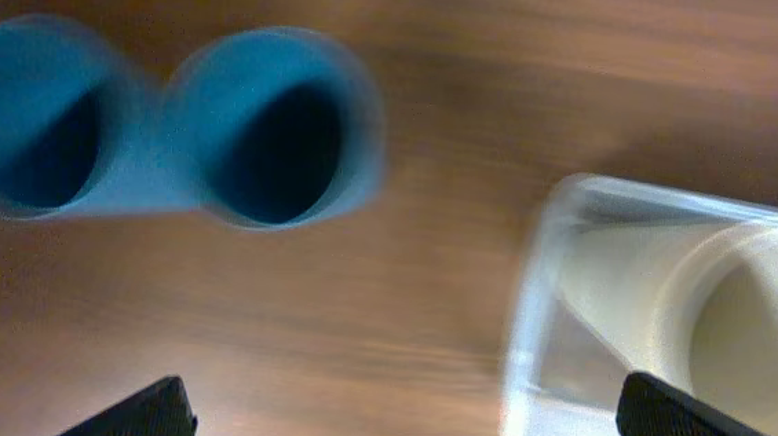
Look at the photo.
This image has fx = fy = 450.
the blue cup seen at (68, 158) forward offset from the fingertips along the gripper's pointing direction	20 cm
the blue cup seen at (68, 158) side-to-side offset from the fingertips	Left 21 cm
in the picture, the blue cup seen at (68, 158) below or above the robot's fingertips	Above
